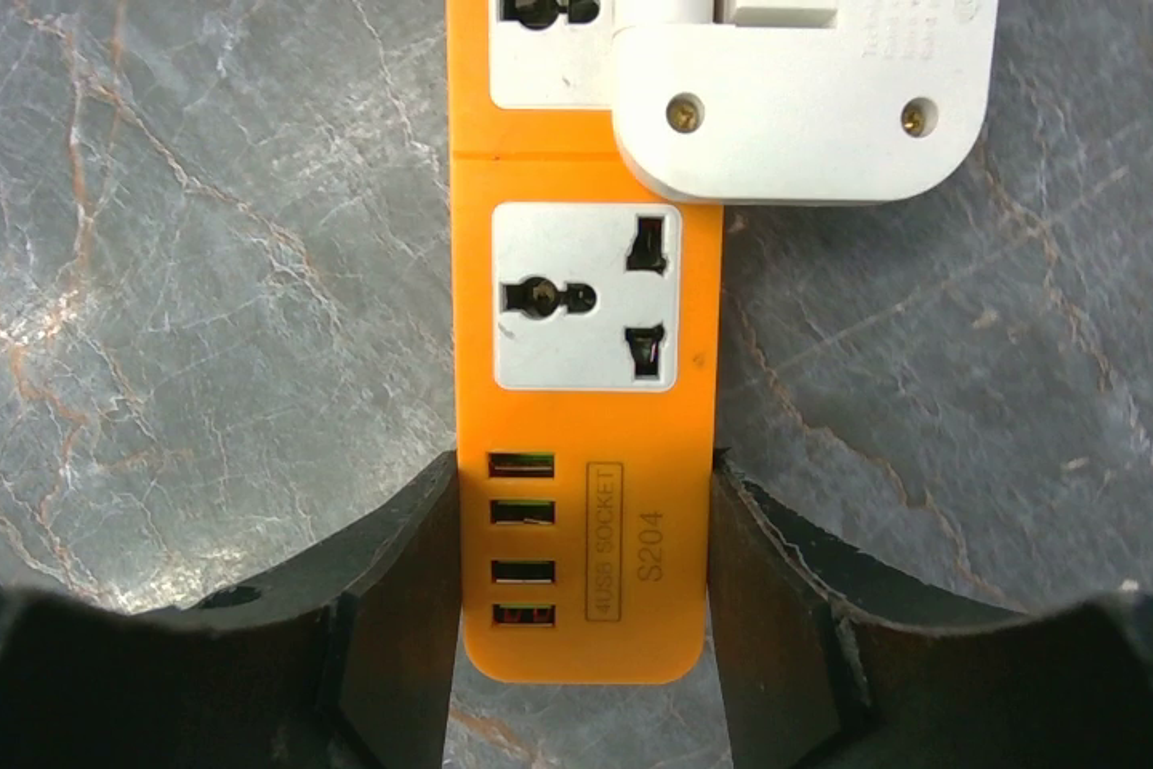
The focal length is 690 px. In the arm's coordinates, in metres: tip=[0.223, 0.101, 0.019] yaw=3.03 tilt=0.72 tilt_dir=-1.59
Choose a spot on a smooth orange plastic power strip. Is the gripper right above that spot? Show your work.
Smooth orange plastic power strip: at (618, 633)
Spot straight below the gripper: (586, 464)
Error right in the image ≈ 0.007 m
Error up in the image ≈ -0.029 m
Image right, in the arm's axes = (cos(yaw), sin(yaw)) = (cos(3.03), sin(3.03)) = (-0.994, 0.111)
Image up, in the arm's axes = (-sin(yaw), cos(yaw)) = (-0.111, -0.994)
Move = error right × image right + error up × image up = 0.007 × (-0.994, 0.111) + (-0.029) × (-0.111, -0.994) = (-0.004, 0.030) m
Target = tip + move = (0.223, 0.101) + (-0.004, 0.030) = (0.219, 0.131) m
Length of the move = √((-0.004)² + 0.030²) = 0.030 m
Lined up (within 0.02 m)? 0.030 ≥ 0.02, so no
